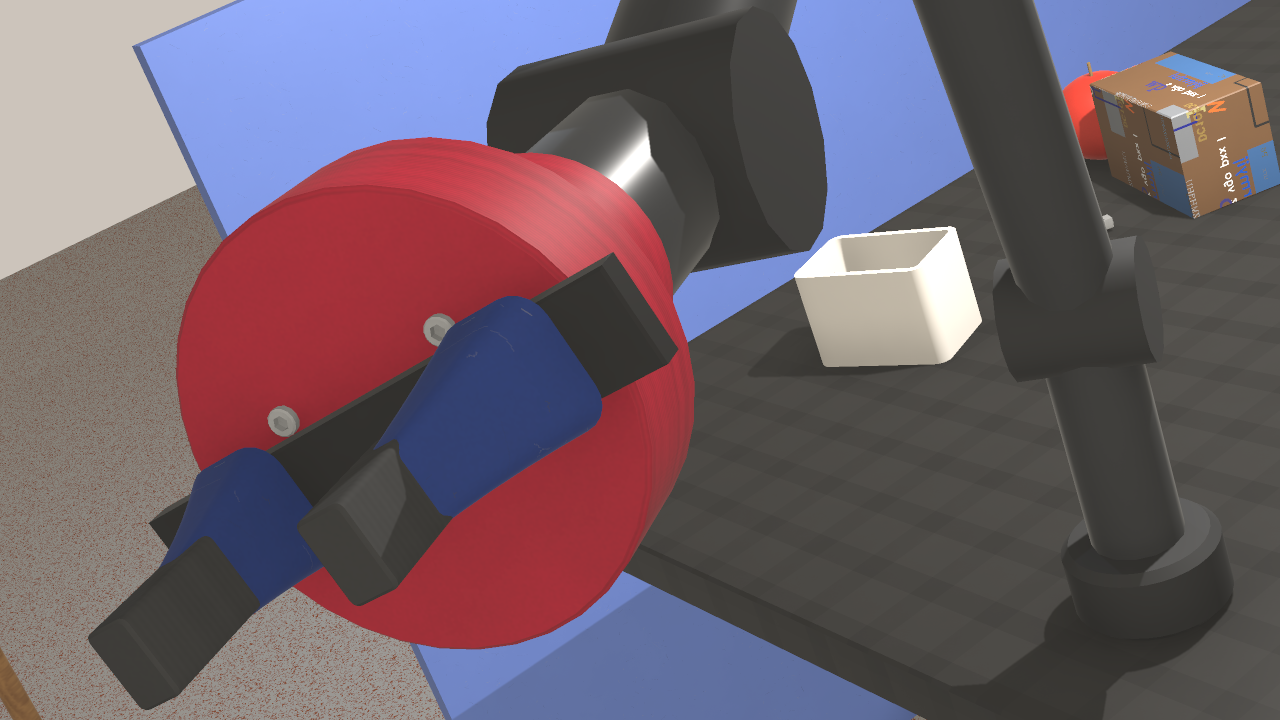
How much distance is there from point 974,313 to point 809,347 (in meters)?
0.117

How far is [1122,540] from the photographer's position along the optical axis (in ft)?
2.448

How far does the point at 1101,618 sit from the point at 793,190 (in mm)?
445

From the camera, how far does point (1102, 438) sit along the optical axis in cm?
72.5

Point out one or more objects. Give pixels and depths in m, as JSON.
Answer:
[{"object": "box", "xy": [1186, 133], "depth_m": 1.105}]

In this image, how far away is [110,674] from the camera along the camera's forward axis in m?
2.515

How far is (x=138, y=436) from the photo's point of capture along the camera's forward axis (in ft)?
11.214

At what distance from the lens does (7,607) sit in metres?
2.867

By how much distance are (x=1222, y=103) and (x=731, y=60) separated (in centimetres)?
83.7

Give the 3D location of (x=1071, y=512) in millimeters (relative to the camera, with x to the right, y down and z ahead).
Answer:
(215, 76, 864)

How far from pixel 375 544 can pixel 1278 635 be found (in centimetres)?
60.3

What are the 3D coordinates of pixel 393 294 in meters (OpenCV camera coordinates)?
(-0.036, -0.010, 0.257)

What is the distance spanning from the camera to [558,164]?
306 mm

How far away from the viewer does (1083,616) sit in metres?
0.770

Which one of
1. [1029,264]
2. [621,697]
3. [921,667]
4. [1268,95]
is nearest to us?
[1029,264]

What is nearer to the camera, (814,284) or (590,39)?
(814,284)

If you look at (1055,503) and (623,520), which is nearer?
(623,520)

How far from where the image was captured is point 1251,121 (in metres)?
1.111
